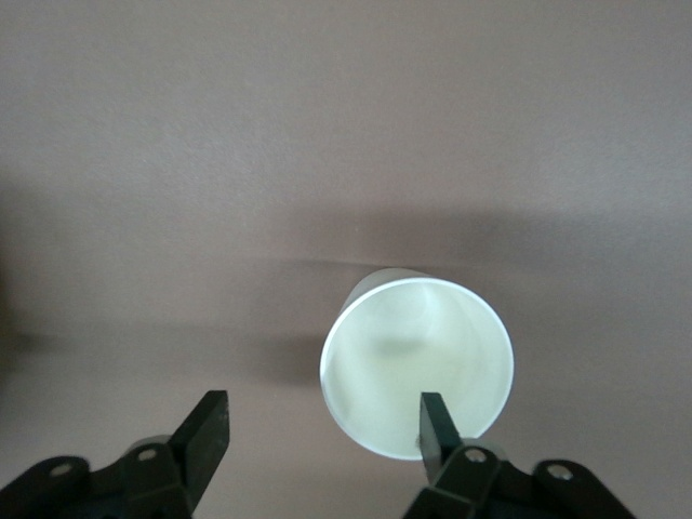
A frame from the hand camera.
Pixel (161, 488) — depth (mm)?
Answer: 93mm
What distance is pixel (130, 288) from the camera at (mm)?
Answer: 241mm
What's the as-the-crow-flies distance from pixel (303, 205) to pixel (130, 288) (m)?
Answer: 0.111m
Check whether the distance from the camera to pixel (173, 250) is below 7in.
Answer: No
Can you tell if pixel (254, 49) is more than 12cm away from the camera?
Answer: Yes
